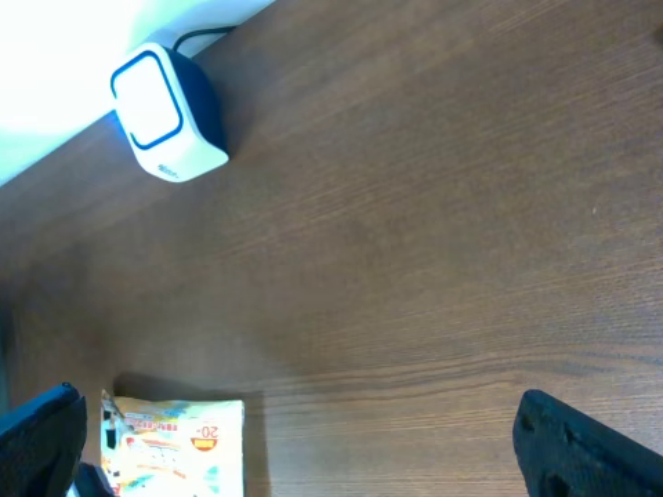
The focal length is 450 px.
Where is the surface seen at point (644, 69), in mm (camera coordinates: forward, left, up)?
(332, -221, 127)

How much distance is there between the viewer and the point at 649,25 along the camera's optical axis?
33.2cm

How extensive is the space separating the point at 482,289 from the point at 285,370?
0.686ft

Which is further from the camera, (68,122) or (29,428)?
(68,122)

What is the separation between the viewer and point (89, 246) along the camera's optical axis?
23.62 inches

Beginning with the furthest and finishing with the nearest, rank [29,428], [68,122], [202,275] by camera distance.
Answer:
[68,122], [202,275], [29,428]

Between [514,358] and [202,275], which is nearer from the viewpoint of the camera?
[514,358]

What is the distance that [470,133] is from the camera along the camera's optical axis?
15.06 inches

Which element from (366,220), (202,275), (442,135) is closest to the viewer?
(442,135)

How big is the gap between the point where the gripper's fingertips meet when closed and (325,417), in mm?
363

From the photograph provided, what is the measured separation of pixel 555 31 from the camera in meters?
0.357

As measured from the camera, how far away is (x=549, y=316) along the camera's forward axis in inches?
13.94

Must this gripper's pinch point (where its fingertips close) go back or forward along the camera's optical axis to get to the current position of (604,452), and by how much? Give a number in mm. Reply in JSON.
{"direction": "back", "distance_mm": 23}

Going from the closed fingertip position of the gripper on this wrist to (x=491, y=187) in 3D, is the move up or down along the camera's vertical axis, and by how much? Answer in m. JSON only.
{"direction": "up", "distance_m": 0.085}

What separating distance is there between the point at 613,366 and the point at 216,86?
463 mm

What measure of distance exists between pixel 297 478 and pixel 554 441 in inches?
16.44

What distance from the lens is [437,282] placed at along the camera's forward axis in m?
0.391

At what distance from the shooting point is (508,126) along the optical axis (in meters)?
0.370

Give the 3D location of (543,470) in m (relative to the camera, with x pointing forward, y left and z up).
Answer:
(0.088, -0.040, -0.042)

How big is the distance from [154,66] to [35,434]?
17.03 inches

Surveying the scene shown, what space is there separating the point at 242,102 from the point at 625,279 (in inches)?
15.35

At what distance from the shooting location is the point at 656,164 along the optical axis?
32.8cm

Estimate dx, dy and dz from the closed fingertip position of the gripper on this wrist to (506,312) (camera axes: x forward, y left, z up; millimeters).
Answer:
(273, -145, -16)

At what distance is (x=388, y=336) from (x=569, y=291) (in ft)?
0.485

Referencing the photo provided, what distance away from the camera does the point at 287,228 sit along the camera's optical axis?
1.501ft

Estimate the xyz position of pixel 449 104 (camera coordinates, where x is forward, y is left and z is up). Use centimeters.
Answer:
(39.1, -10.0, 12.3)
